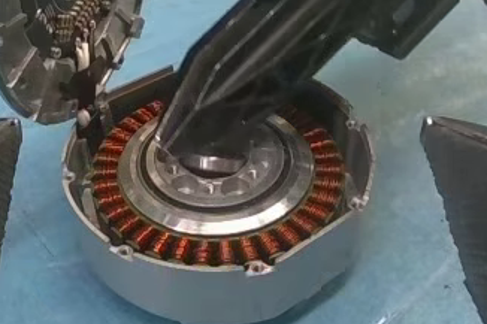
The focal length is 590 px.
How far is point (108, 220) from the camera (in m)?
0.170
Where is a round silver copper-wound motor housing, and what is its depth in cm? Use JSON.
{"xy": [202, 256], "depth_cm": 15.8}
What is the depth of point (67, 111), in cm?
18.5
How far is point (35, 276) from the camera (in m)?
0.185
